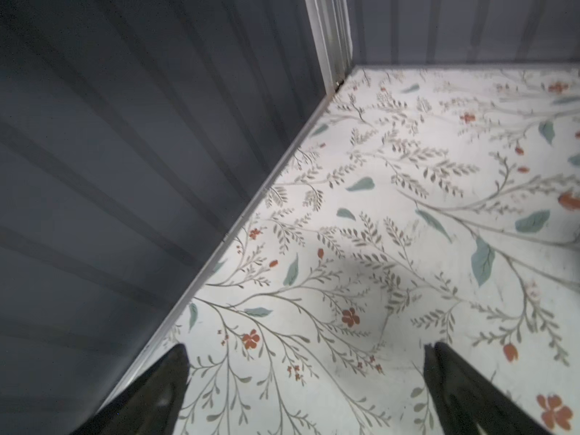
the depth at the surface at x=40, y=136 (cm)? 19.7 cm
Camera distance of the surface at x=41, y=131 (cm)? 19.6 cm
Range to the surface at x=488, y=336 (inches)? 6.3 in
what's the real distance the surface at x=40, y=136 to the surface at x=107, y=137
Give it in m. 0.041 m
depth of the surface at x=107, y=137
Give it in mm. 227 mm
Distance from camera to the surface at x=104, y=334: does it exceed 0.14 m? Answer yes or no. Yes
